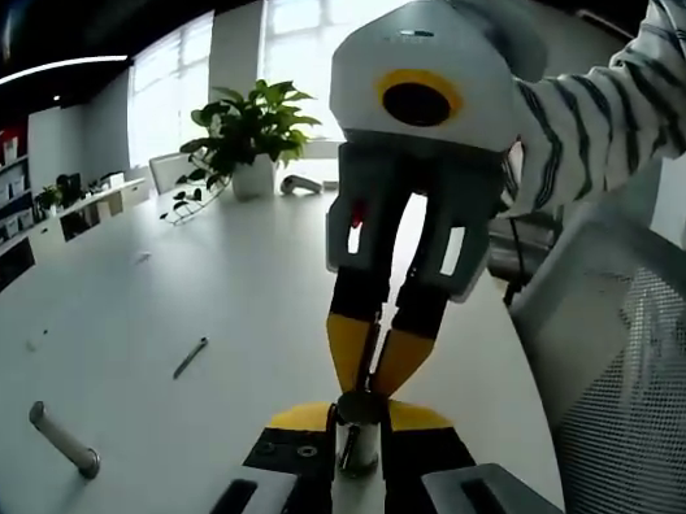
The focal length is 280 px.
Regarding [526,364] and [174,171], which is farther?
[174,171]

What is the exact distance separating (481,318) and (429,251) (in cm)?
19.1

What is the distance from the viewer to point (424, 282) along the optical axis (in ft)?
0.375

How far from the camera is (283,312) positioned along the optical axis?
277 mm

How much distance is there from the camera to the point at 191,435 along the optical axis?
14.0cm

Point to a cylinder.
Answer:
[65, 441]

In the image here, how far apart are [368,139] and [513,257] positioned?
1.275m

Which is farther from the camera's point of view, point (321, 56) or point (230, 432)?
point (321, 56)

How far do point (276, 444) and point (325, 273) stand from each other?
28.4 centimetres

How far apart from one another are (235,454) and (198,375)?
8.4 centimetres

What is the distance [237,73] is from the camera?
215.6 cm

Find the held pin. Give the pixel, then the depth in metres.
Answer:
(354, 445), 0.111 metres

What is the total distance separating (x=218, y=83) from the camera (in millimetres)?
2232

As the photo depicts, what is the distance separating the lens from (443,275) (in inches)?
4.44

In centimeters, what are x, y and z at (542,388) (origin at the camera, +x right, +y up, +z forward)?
(19.1, -12.1, 19.0)

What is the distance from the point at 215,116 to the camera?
67.4cm

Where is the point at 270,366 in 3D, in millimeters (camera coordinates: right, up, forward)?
(-60, -88, 207)

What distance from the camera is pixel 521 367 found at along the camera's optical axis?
0.192 metres

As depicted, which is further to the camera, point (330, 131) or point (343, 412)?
point (330, 131)
